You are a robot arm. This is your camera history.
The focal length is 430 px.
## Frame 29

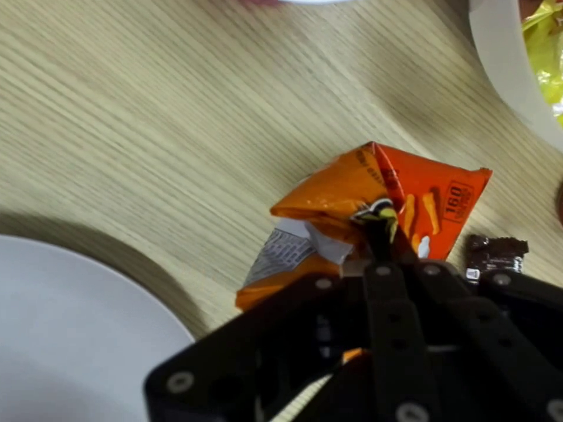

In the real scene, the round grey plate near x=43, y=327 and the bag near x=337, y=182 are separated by 0.199 m, point to point.
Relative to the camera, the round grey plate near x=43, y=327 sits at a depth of 0.253 m.
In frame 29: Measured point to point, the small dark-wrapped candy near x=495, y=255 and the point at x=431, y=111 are 0.100 m apart.
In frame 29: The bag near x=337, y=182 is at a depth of 0.158 m.
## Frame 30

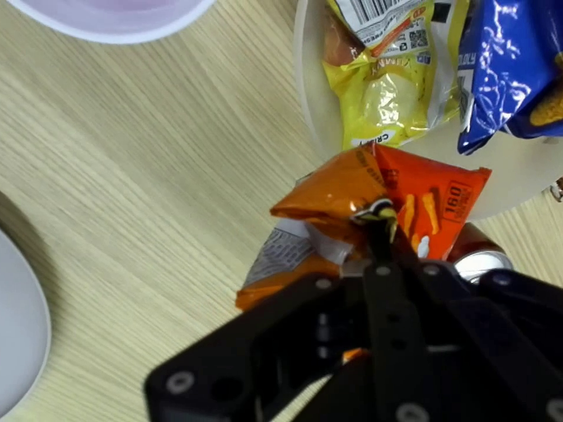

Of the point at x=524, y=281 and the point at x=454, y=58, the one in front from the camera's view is the point at x=524, y=281.
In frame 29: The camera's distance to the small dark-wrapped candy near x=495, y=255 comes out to 0.264 m.
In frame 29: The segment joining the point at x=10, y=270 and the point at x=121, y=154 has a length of 0.087 m.
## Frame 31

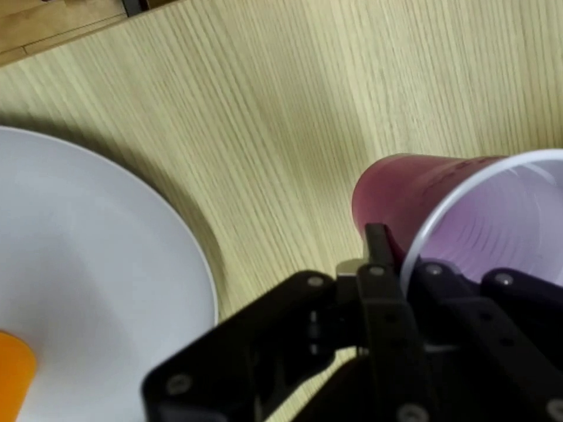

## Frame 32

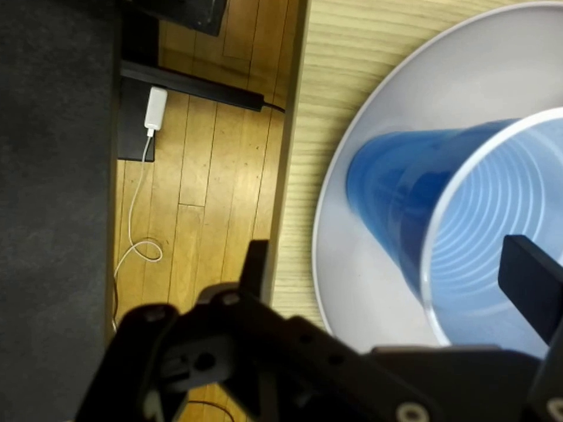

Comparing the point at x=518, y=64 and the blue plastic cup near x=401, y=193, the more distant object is the point at x=518, y=64.
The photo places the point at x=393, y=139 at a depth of 0.210 m.
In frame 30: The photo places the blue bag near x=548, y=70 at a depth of 0.202 m.
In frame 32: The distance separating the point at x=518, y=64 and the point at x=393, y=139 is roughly 0.095 m.
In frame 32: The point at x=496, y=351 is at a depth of 0.094 m.
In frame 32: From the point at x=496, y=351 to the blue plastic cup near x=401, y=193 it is 0.077 m.
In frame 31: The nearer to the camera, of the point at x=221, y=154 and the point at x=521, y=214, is the point at x=521, y=214.
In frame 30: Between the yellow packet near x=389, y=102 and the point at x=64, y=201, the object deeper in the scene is the point at x=64, y=201.
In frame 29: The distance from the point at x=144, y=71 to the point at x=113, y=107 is 0.025 m.
